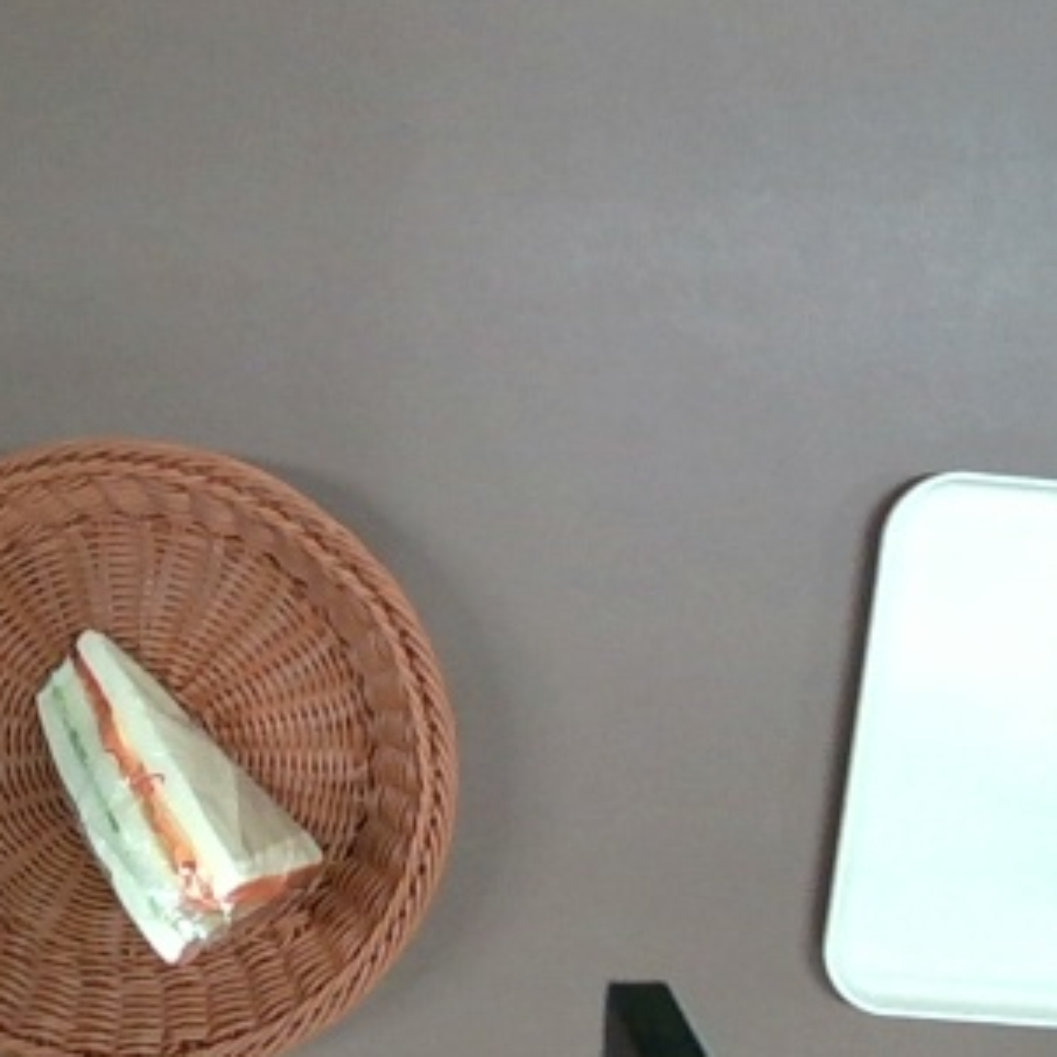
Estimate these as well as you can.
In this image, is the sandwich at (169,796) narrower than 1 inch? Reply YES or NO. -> NO.
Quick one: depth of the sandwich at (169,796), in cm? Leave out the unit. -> 54.5
